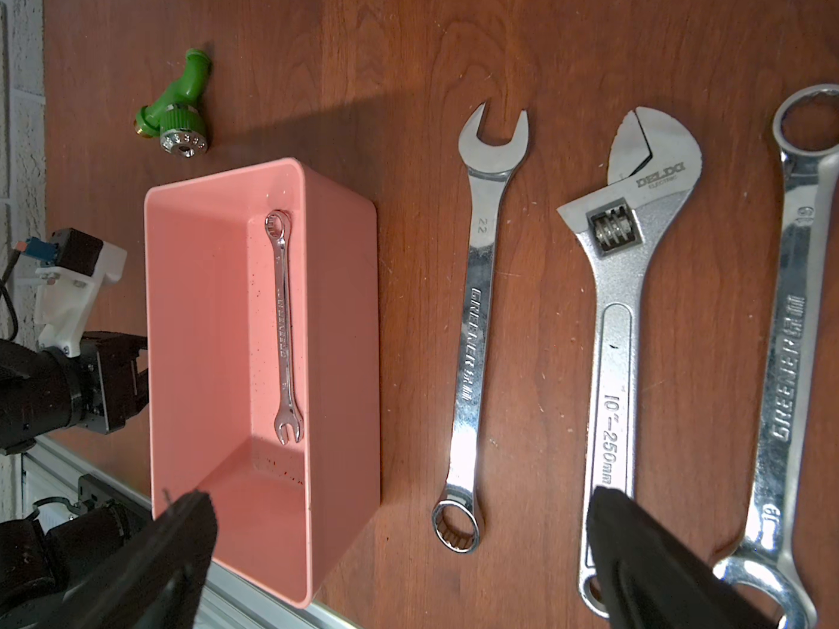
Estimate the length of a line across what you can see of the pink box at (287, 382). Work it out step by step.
Actual size ≈ 16.3 cm
Opposite edges: (150, 386), (378, 381)
Size in the image = sqrt((378 - 150)^2 + (386 - 381)^2) = 228 px
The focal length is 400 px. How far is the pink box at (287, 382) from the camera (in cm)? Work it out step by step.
Depth = focal length * actual size / size in the image = 400 * 16.3 / 228 = 28.6 cm
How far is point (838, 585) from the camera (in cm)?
17.2
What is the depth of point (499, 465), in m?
0.247
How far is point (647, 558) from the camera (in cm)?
7.5
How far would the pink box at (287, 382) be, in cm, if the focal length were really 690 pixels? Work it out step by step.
Depth = focal length * actual size / size in the image = 690 * 16.3 / 228 = 49.3 cm
